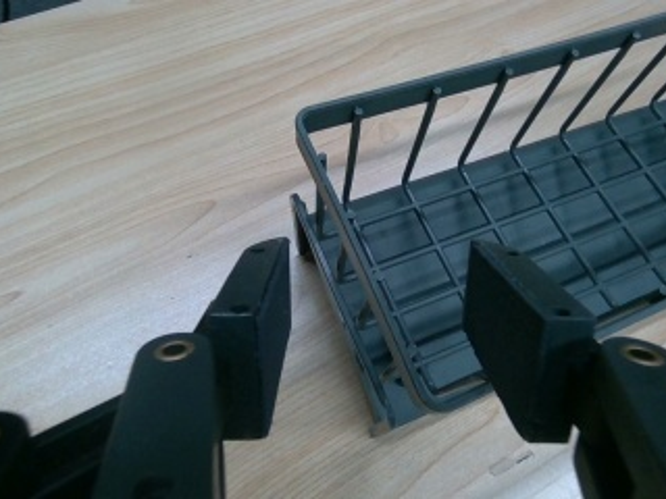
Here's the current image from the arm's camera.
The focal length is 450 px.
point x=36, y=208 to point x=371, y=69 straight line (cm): 20.3
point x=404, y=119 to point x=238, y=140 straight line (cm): 9.7
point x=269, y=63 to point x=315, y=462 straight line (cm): 22.4
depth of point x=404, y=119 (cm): 26.5
